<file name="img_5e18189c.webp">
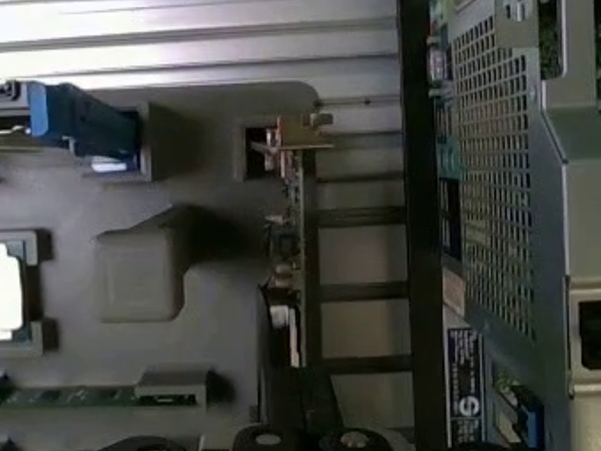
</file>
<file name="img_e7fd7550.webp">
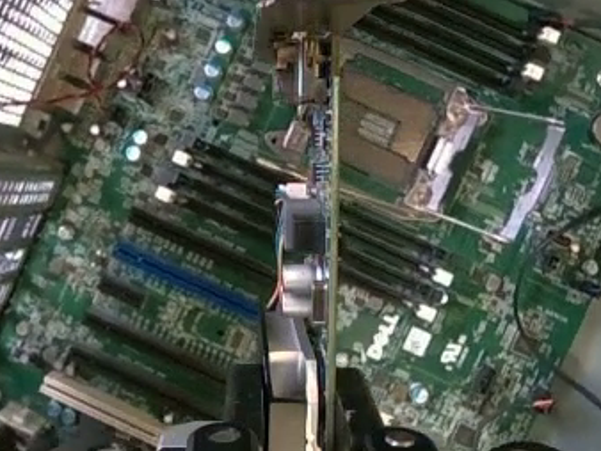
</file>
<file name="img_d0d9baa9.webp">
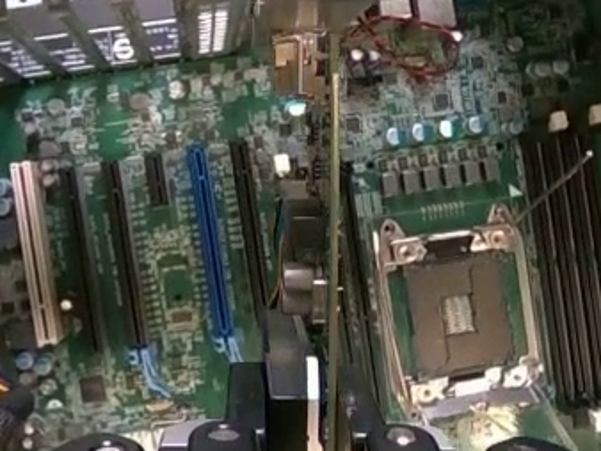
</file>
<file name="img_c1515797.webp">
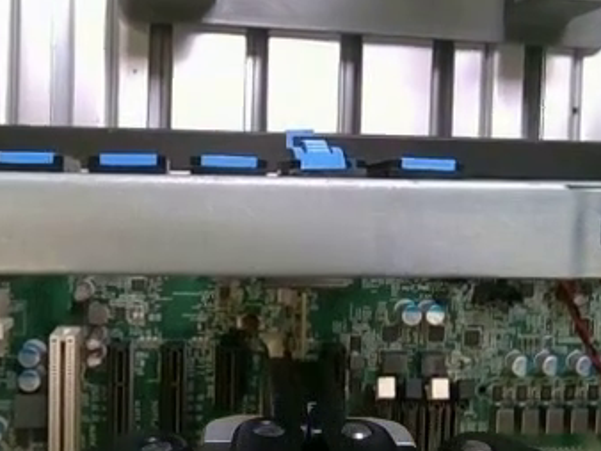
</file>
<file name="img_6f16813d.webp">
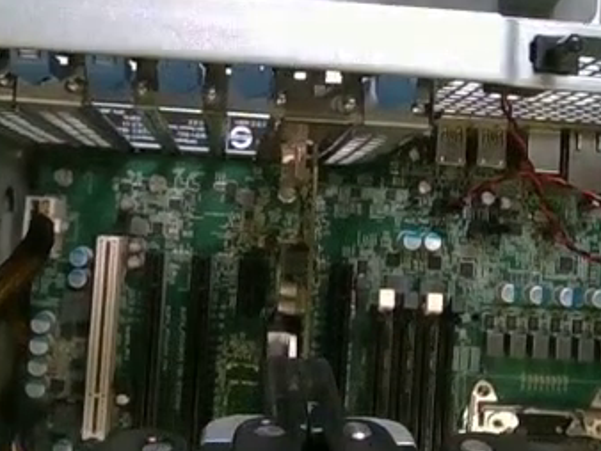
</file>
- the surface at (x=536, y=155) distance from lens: 12 inches
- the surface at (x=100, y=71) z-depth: 7 inches
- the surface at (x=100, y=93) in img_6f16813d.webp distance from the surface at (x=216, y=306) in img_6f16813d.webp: 5 inches
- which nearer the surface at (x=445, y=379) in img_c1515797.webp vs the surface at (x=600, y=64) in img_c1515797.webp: the surface at (x=445, y=379) in img_c1515797.webp
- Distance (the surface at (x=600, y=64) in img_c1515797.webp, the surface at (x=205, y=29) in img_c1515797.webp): 7 inches
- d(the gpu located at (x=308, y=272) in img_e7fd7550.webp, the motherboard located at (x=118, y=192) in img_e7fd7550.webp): 10 inches
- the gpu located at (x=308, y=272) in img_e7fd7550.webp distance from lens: 6 inches
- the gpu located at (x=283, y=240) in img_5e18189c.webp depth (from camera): 12 inches
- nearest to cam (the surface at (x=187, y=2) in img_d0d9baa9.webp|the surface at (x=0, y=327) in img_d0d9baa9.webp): the surface at (x=187, y=2) in img_d0d9baa9.webp
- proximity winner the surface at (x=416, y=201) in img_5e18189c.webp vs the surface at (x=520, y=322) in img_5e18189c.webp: the surface at (x=520, y=322) in img_5e18189c.webp
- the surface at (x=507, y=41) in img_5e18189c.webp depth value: 8 inches
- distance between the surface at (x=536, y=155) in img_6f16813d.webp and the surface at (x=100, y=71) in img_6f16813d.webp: 7 inches
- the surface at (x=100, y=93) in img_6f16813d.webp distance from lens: 8 inches
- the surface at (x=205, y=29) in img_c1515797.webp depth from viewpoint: 11 inches
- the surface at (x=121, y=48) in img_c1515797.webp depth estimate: 11 inches
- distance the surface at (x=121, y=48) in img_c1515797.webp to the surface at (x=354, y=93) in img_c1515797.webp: 4 inches
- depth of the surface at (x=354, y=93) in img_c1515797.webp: 12 inches
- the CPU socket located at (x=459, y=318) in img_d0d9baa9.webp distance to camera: 14 inches
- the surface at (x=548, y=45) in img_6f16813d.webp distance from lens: 7 inches
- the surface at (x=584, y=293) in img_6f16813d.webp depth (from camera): 13 inches
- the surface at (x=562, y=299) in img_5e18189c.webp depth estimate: 8 inches
